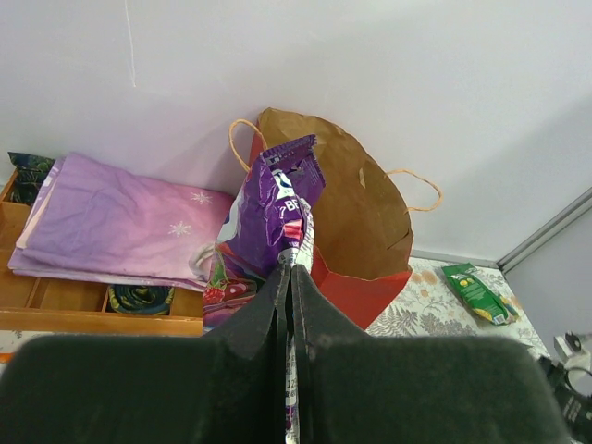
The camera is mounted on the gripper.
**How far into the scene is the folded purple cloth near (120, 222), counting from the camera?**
50.9 cm

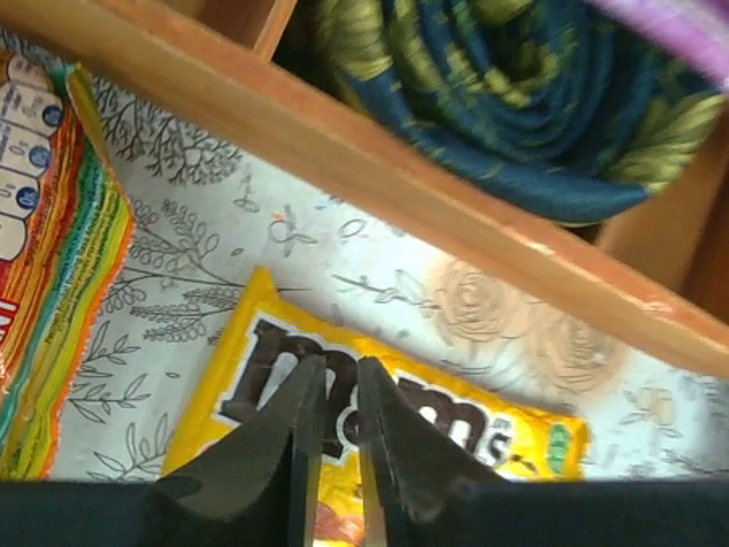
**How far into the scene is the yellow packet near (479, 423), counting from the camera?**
16.8 cm

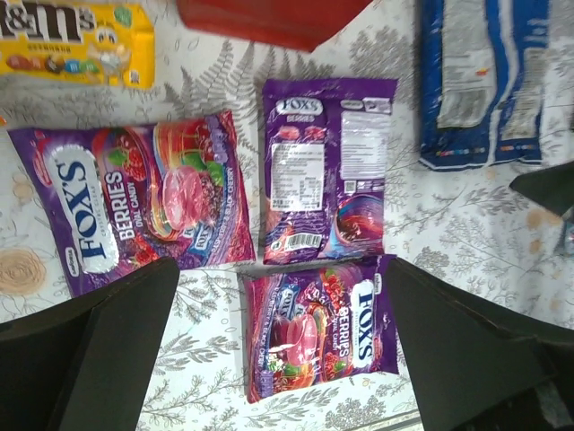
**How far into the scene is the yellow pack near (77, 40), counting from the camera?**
24.3 cm

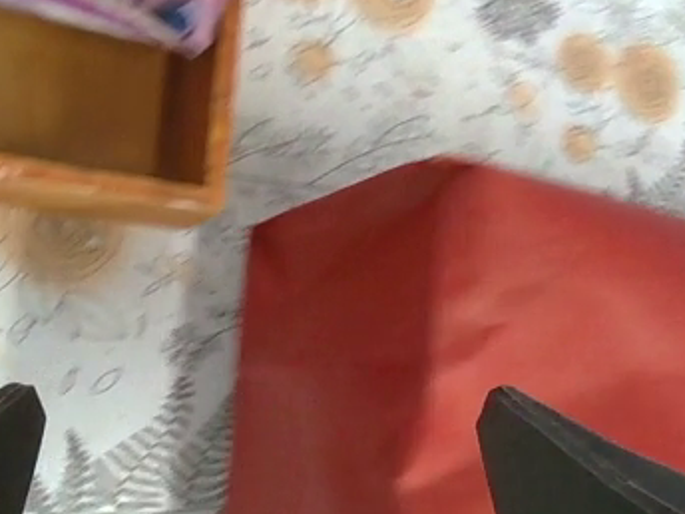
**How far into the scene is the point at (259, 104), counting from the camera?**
30.5 cm

